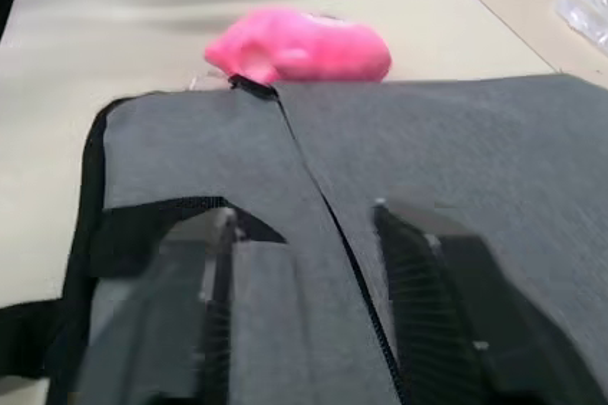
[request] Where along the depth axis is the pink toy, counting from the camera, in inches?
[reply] Roughly 12.4 inches.
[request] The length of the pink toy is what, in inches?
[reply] It's 4.0 inches long.
